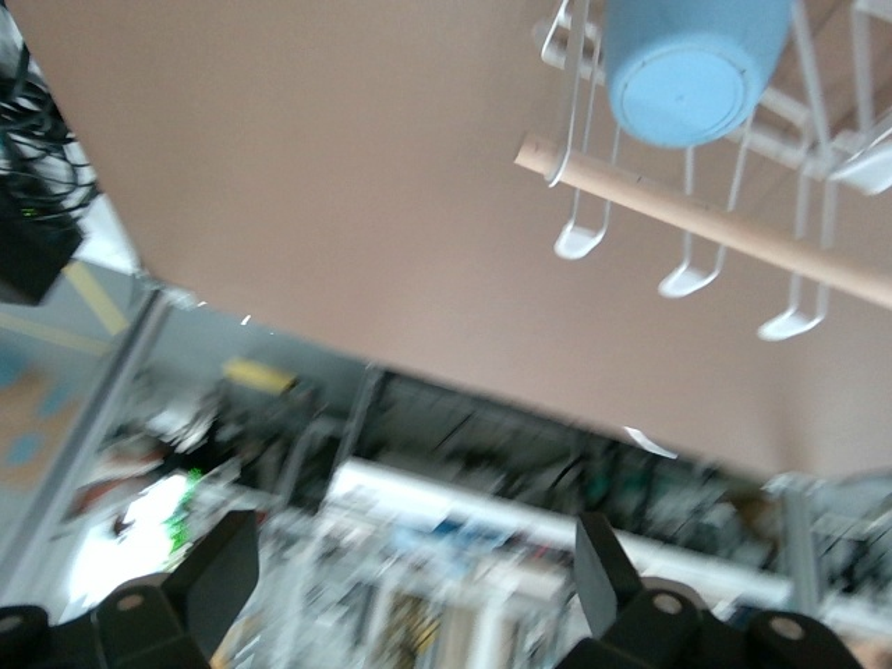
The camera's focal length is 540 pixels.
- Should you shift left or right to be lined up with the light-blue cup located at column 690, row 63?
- right
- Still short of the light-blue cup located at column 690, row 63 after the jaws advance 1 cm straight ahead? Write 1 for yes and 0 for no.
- 1
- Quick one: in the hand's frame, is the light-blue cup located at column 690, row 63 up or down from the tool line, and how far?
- 15.5 cm up
